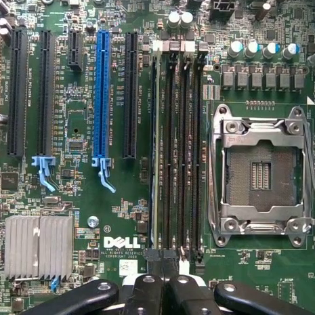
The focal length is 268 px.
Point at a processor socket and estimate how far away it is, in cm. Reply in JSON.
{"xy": [261, 170], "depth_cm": 19.5}
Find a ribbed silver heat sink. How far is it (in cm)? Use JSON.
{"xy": [38, 245], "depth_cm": 18.7}
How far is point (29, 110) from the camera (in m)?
0.197
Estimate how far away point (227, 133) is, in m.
0.193
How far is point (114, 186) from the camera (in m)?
0.196
